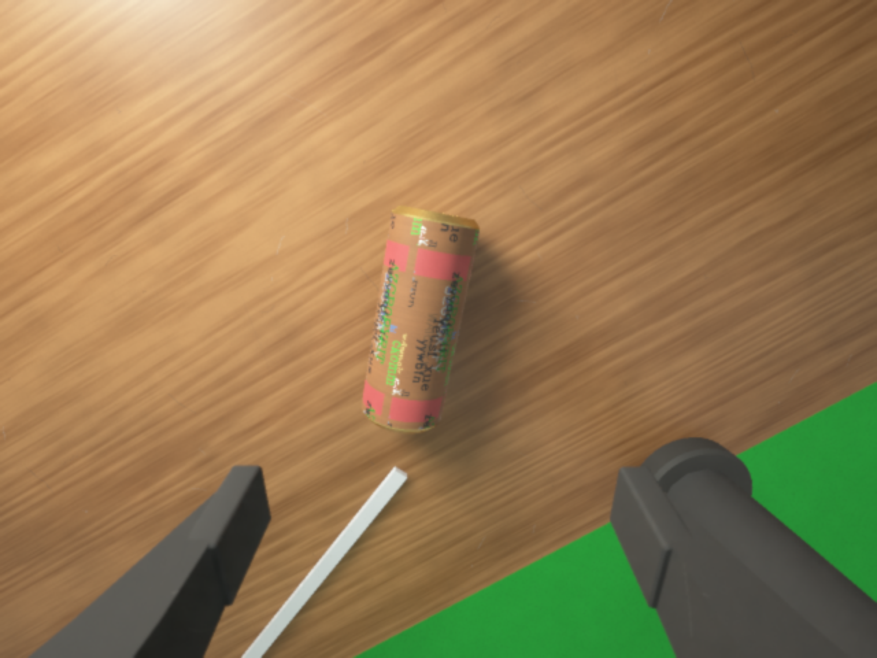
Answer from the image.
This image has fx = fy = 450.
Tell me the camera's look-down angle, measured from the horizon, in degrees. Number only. 74
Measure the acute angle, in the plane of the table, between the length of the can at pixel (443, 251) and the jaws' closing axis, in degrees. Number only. 79
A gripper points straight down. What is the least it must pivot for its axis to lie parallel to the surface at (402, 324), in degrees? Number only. 66
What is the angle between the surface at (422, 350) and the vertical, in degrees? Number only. 82
